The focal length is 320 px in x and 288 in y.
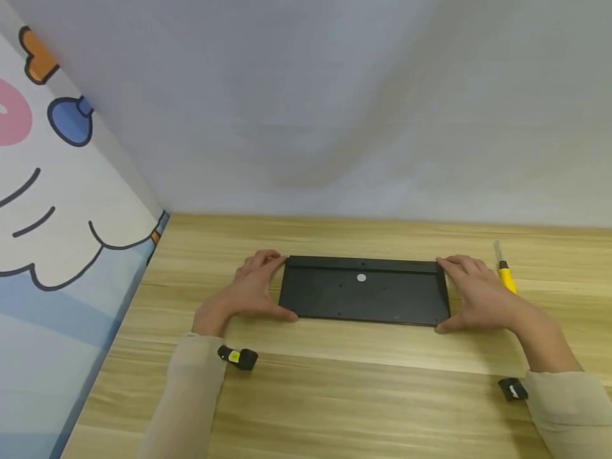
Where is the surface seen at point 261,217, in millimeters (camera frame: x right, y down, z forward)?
(-90, -26, 664)

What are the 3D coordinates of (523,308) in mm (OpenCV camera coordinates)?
(280, 112, 413)

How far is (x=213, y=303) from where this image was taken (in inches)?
19.01

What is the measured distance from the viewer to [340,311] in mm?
542

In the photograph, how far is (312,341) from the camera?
0.514m

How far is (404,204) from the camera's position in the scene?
59.8cm

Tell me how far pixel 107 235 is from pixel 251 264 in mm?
251

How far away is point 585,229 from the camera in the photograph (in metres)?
0.549

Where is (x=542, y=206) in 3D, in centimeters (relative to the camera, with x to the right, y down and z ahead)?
(40.4, -4.3, 55.0)

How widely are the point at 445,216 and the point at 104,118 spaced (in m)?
0.619

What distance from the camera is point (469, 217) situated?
595 millimetres

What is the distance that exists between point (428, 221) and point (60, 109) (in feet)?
2.040

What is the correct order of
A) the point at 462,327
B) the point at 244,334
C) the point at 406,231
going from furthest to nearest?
the point at 406,231, the point at 244,334, the point at 462,327

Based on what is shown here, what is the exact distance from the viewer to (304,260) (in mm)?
611

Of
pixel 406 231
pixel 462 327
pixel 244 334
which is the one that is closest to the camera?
pixel 462 327

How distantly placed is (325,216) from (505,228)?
1.088 ft

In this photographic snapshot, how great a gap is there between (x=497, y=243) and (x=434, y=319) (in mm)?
204

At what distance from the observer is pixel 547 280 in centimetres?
54.7

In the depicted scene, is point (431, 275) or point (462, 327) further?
point (431, 275)

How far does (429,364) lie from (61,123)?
0.660 m

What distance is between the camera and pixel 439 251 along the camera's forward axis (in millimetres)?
596

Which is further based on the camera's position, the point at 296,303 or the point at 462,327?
the point at 296,303

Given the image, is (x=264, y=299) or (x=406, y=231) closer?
(x=264, y=299)
